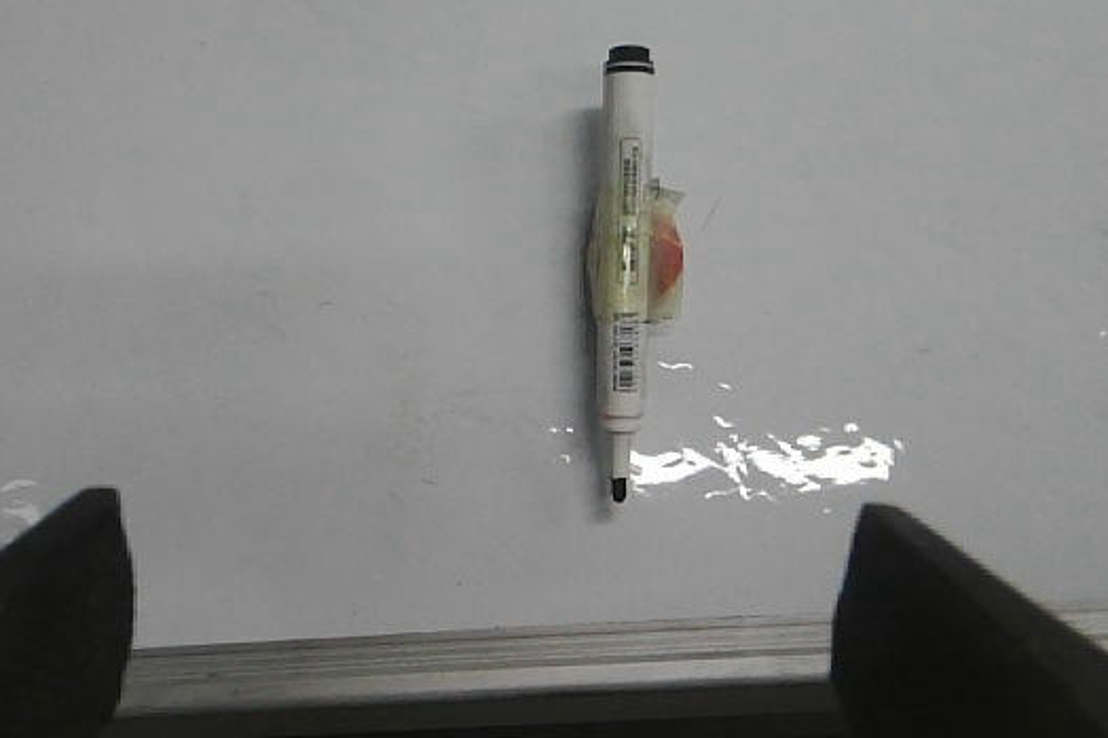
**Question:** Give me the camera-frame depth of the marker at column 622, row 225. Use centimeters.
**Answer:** 31.6 cm.

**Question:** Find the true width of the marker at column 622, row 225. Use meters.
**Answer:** Roughly 0.017 m.

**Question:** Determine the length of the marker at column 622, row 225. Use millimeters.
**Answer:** 139 mm.

